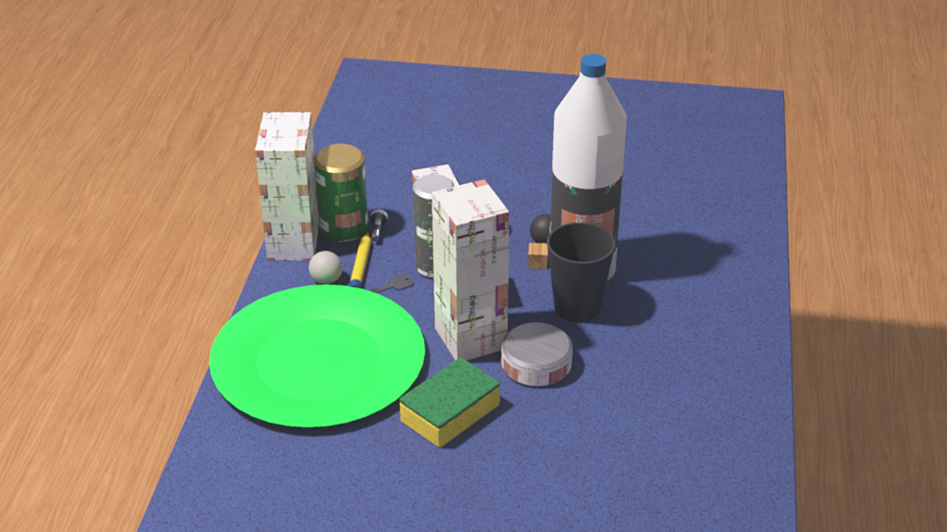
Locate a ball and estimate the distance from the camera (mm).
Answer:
[325,267], 1887 mm

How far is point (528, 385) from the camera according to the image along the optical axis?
1.756 meters

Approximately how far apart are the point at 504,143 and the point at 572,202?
366mm

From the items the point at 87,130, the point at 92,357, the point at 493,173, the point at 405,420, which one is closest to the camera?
the point at 405,420

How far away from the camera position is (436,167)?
6.844 ft

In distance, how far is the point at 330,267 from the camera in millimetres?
1888

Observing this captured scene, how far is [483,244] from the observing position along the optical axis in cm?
169.9

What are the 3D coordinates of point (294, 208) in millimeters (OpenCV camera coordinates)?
(-230, -74, 1902)

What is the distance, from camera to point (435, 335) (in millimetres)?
1834

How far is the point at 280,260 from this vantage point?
6.415 ft

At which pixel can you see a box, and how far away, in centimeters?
(288, 185), 188.0 centimeters

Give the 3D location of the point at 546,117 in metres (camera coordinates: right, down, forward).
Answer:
(0.110, -0.226, 2.235)

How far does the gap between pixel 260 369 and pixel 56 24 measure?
90.50 inches

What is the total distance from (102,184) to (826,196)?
1.574 m

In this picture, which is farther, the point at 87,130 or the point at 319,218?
the point at 87,130

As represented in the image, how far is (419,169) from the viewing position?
6.968ft

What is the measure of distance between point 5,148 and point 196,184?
18.75 inches

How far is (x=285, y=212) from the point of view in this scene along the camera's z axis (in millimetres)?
1906

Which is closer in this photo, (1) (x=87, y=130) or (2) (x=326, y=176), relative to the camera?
(2) (x=326, y=176)
